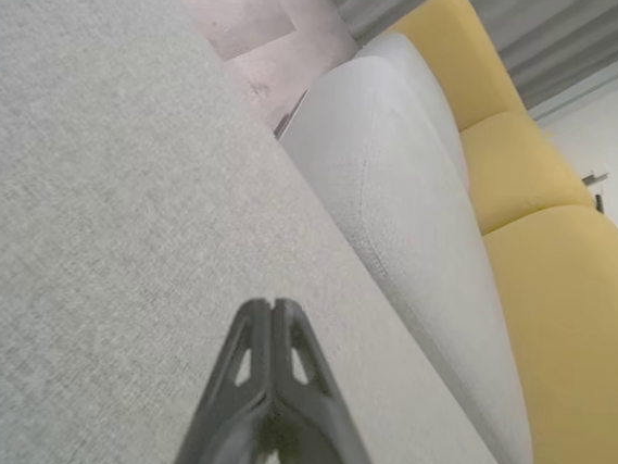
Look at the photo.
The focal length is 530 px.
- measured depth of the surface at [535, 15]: 3.388 meters
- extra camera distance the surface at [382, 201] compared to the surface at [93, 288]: 0.550 meters
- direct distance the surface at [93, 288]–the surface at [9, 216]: 0.034 meters
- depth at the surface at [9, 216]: 0.155 meters
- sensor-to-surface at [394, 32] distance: 2.794 meters
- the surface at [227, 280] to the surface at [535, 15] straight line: 3.696 meters
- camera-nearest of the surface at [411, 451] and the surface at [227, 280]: the surface at [227, 280]
